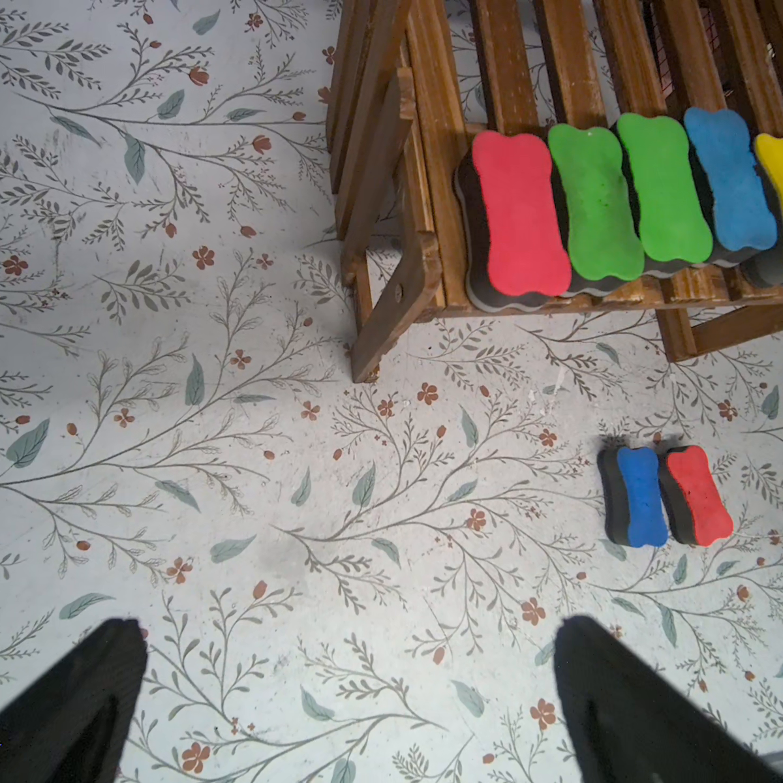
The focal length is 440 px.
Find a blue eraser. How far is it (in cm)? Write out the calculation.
Pixel: (744, 224)
Endpoints: (713, 112), (751, 247)
Size in the image = sqrt((751 - 713)**2 + (247 - 112)**2) = 140 px
True size ~ 6.5 cm
Distance = focal length * true size / size in the image = 440 * 6.5 / 140 = 20.4 cm
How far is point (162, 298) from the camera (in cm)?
32.1
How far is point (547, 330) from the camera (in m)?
0.369
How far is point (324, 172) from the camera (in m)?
0.361
